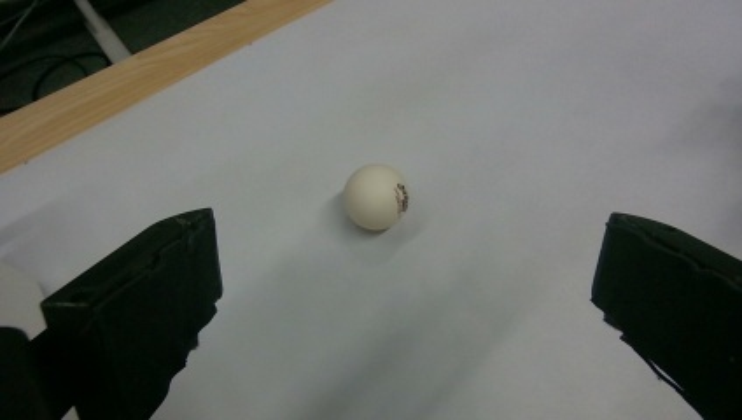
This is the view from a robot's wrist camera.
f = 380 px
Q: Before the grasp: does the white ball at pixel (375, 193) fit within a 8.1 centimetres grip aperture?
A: yes
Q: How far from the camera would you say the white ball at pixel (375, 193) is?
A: approximately 21.5 centimetres
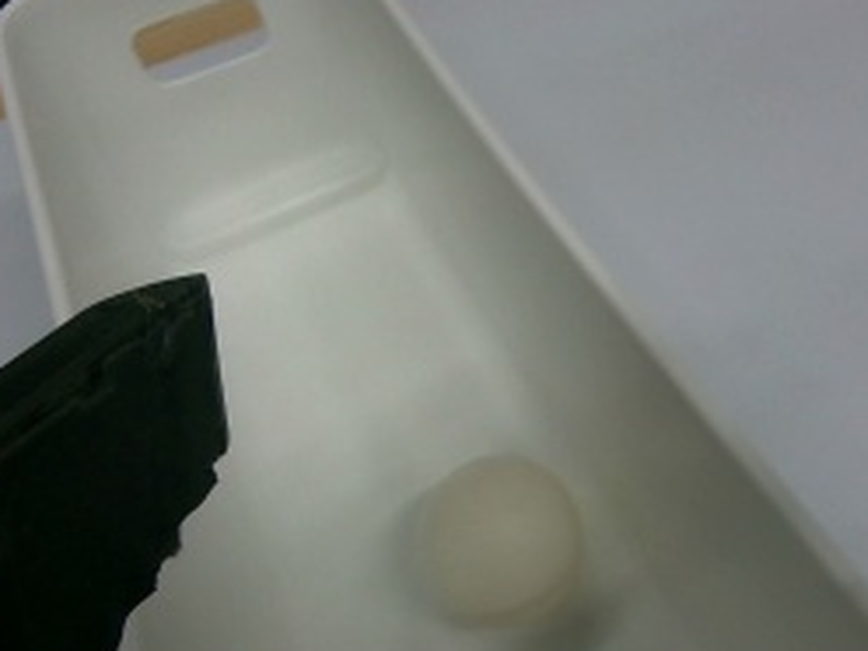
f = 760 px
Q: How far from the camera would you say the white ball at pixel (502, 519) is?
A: approximately 21.0 centimetres
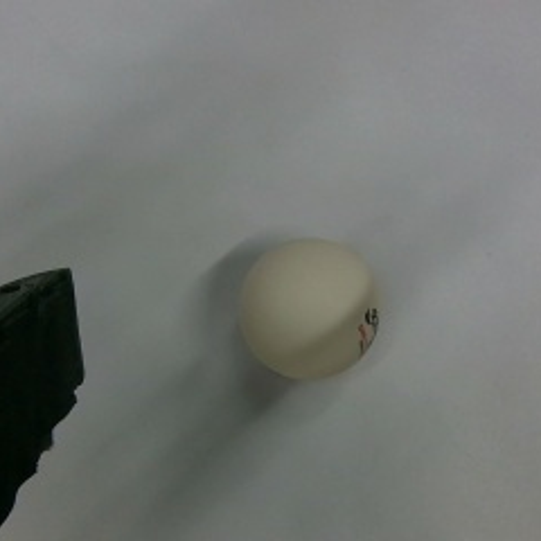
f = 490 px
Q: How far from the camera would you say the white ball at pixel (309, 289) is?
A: approximately 12.3 centimetres
